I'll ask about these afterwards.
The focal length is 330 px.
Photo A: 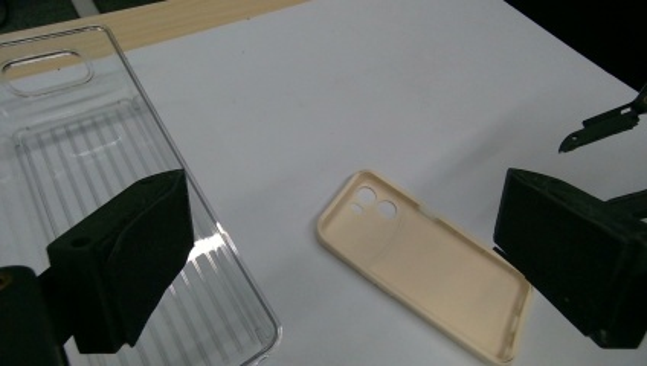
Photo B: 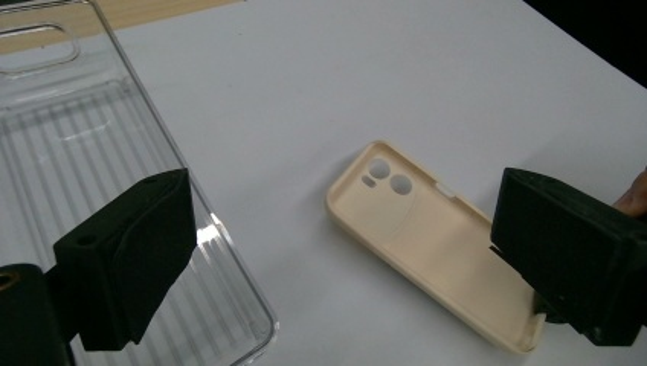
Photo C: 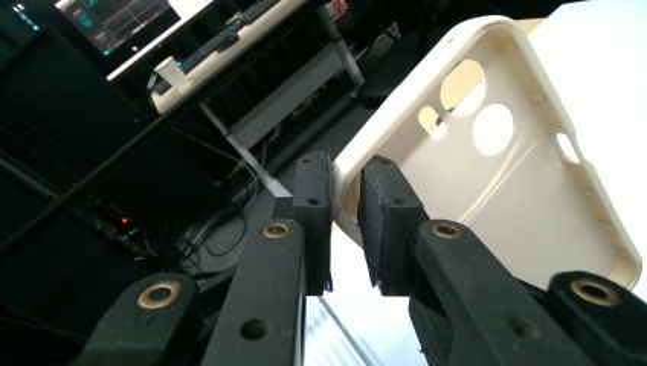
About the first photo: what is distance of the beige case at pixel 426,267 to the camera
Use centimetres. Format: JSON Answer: {"result_cm": 26.3}
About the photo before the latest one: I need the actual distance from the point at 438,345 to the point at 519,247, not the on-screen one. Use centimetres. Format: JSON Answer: {"result_cm": 17.1}
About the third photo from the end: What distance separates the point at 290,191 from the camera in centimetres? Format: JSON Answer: {"result_cm": 27.8}
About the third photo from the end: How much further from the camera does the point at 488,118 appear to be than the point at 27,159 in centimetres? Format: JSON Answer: {"result_cm": 11.9}
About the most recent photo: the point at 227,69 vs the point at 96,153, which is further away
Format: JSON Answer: {"result": "point at 96,153"}
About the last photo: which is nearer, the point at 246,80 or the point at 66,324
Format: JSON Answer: {"result": "point at 66,324"}
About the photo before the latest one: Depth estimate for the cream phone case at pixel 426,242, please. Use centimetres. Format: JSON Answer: {"result_cm": 26.2}
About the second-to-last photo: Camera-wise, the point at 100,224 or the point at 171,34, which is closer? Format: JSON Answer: {"result": "point at 100,224"}
